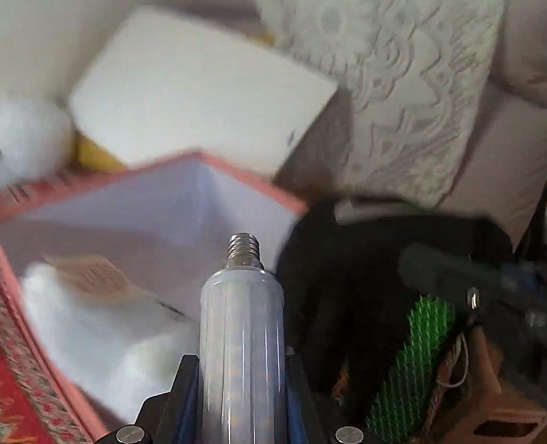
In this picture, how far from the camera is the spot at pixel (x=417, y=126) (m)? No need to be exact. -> 0.43m.
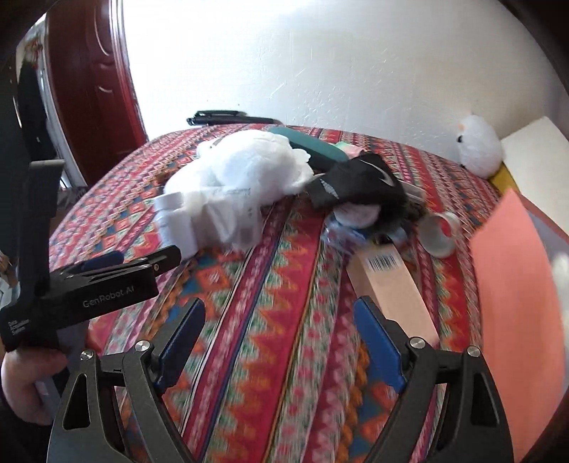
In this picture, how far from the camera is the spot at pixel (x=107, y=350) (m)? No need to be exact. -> 0.17m.
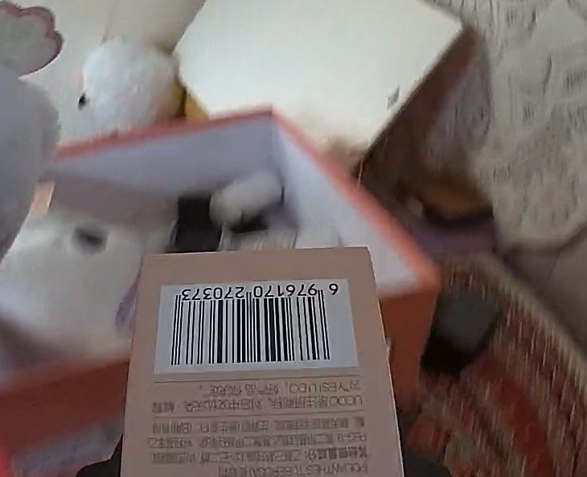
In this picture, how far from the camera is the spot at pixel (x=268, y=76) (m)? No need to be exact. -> 0.71m.
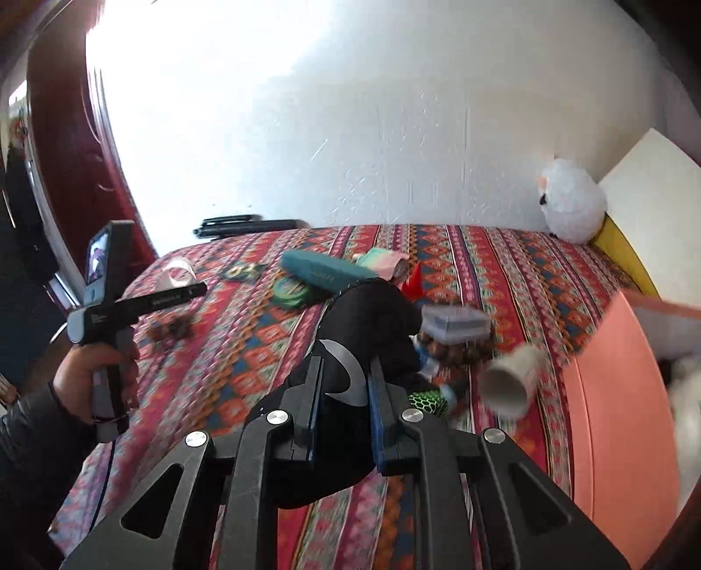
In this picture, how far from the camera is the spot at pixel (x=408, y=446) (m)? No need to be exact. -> 0.07m.
